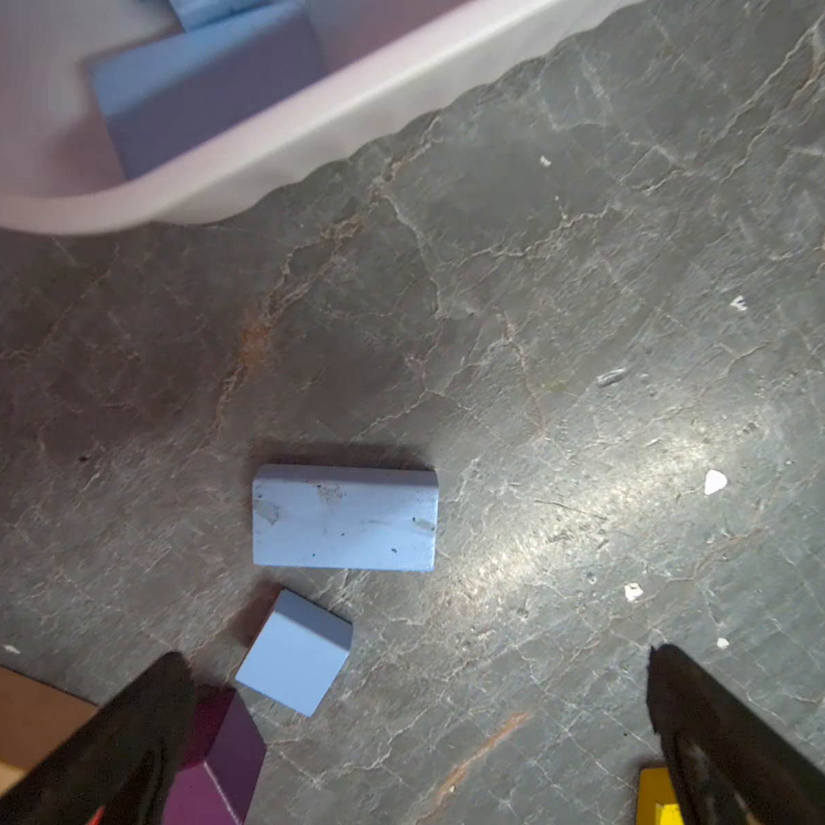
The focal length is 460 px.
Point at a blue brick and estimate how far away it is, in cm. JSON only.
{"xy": [295, 660], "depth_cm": 16.0}
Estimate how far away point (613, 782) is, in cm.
19.3
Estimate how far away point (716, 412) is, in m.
0.164
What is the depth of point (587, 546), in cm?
17.2
